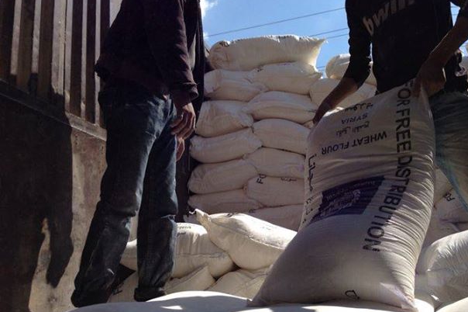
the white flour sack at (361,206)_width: 0.5m
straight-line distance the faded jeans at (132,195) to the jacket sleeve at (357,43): 1.2m
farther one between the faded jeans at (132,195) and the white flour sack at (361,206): the faded jeans
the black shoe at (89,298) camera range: 3.2m
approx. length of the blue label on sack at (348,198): 0.3m
